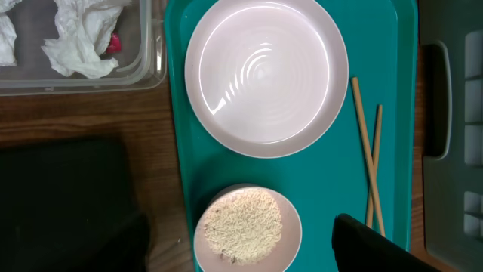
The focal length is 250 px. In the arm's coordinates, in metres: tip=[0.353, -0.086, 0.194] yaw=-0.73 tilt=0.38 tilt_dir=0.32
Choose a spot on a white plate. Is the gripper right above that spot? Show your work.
White plate: at (267, 66)
Where the gripper would land: (209, 144)
Error right in the image ≈ 0.067 m
Error up in the image ≈ 0.090 m
Image right, in the arm's axes = (cos(yaw), sin(yaw)) = (cos(-0.73), sin(-0.73)) = (0.745, -0.667)
Image up, in the arm's axes = (-sin(yaw), cos(yaw)) = (0.667, 0.745)
Move = error right · image right + error up · image up = 0.067 · (0.745, -0.667) + 0.090 · (0.667, 0.745) = (0.110, 0.022) m
New position = tip + move = (0.353, -0.086) + (0.110, 0.022) = (0.463, -0.064) m
Distance to move = √(0.110² + 0.022²) = 0.112 m
Lined up (within 0.02 m)? 0.112 ≥ 0.02, so no
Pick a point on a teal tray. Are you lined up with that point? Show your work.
Teal tray: at (319, 176)
Where the gripper would land: (209, 144)
Error right in the image ≈ 0.144 m
Error up in the image ≈ -0.047 m
Image right, in the arm's axes = (cos(yaw), sin(yaw)) = (cos(-0.73), sin(-0.73)) = (0.745, -0.667)
Image up, in the arm's axes = (-sin(yaw), cos(yaw)) = (0.667, 0.745)
Move = error right · image right + error up · image up = 0.144 · (0.745, -0.667) + (-0.047) · (0.667, 0.745) = (0.076, -0.131) m
New position = tip + move = (0.353, -0.086) + (0.076, -0.131) = (0.429, -0.217) m
Distance to move = √(0.076² + (-0.131)²) = 0.151 m
Lined up (within 0.02 m)? 0.151 ≥ 0.02, so no
